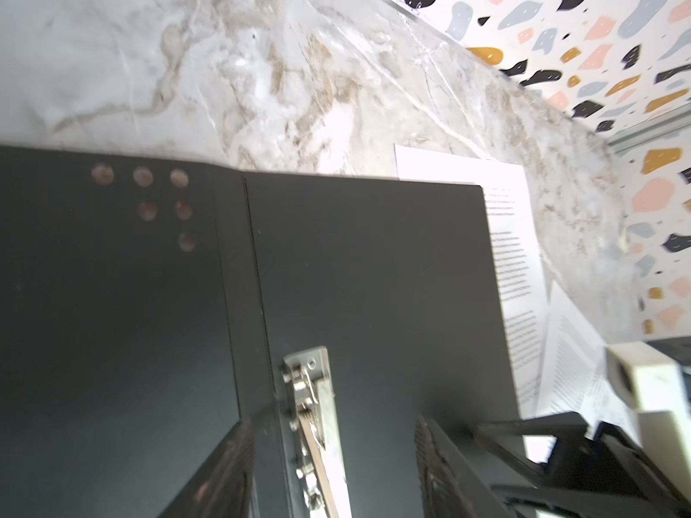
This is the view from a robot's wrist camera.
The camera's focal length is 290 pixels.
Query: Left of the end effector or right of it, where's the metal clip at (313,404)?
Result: left
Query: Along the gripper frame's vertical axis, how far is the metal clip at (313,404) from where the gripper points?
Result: 5 cm down
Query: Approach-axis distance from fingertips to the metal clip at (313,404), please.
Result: about 6 cm
